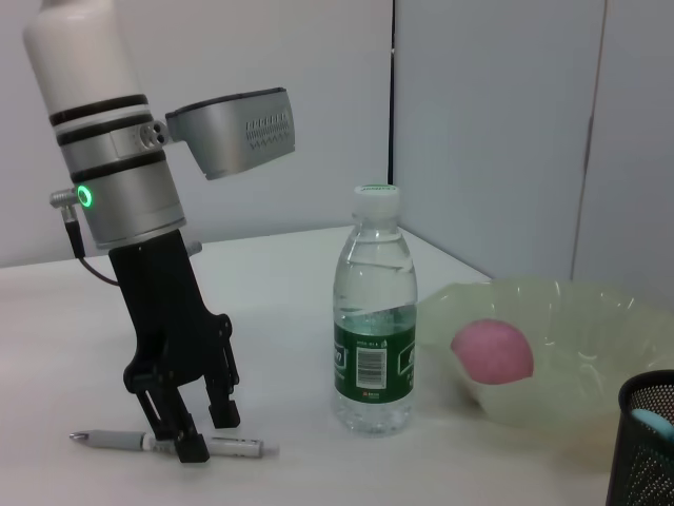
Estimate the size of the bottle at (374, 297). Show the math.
True size ≈ 18.4 cm
Edges: (369, 434), (379, 185)
Size in the image = √((379 - 369)² + (434 - 185)²) = 249 px
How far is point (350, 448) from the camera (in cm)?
45.6
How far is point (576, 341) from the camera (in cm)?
57.8
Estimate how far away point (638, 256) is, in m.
0.554
